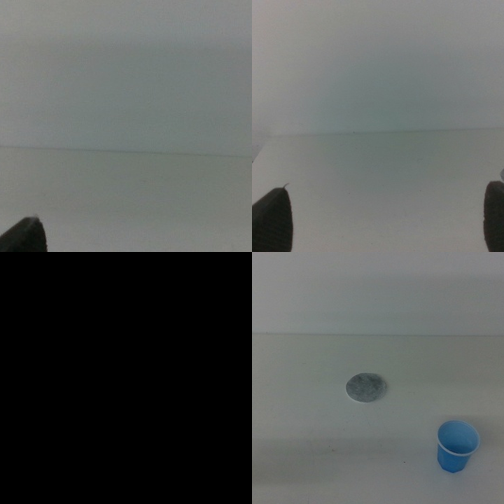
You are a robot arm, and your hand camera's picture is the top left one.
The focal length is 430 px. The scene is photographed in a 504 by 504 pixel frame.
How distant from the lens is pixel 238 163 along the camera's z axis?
638 millimetres

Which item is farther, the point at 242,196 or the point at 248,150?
the point at 248,150

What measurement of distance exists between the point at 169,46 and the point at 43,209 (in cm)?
28.2

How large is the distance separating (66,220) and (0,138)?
253 mm

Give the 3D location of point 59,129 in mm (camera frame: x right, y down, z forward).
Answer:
(-103, 6, 676)

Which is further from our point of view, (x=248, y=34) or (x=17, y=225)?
(x=248, y=34)

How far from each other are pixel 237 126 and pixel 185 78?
4.30 inches

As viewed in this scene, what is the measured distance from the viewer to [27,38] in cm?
62.9

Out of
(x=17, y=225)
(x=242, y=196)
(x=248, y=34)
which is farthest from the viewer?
(x=248, y=34)

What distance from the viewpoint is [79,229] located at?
477mm

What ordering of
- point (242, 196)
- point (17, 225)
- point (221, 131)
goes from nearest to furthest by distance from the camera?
point (17, 225) < point (242, 196) < point (221, 131)

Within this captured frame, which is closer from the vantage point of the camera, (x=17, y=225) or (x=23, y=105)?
(x=17, y=225)

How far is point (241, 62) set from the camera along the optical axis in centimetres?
60.6

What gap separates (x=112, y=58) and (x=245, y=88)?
0.199 m

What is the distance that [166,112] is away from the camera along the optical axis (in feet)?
2.118

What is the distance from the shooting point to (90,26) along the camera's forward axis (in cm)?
61.3

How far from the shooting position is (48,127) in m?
0.677

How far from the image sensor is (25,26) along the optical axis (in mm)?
623

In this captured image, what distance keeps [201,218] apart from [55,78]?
1.000 feet

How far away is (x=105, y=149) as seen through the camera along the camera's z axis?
0.680m

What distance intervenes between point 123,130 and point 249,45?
227 mm

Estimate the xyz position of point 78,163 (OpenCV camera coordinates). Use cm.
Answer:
(-7.2, 5.7, 64.1)

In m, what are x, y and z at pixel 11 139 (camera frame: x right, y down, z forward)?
(-0.182, 0.021, 0.692)
